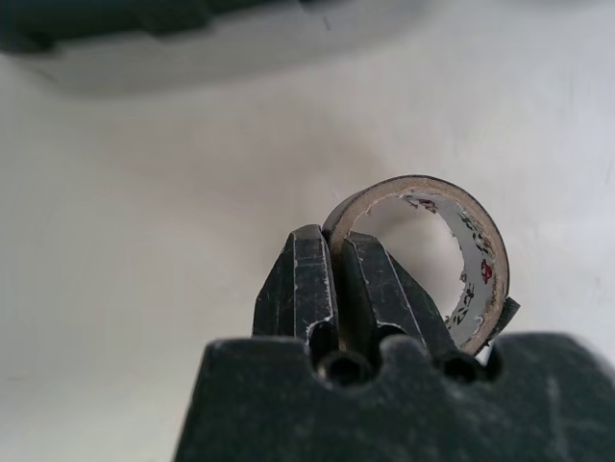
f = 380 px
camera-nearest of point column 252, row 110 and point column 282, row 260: point column 282, row 260
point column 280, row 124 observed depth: 11.2 cm
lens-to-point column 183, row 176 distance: 11.1 cm
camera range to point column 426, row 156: 10.9 cm
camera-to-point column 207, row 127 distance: 11.1 cm
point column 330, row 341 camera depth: 6.4 cm
